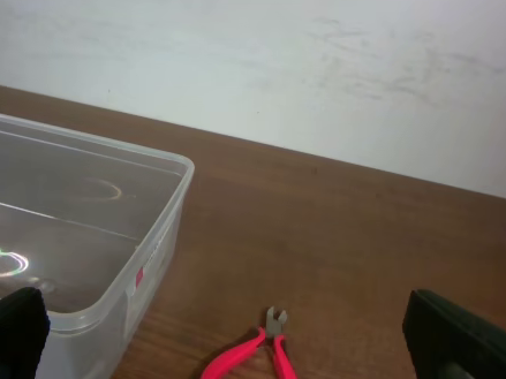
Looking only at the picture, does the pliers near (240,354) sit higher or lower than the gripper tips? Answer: lower
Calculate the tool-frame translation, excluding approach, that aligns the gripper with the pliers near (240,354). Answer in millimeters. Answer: 11 millimeters right, 169 millimeters down
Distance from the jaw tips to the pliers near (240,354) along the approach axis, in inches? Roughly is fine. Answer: ~5 inches
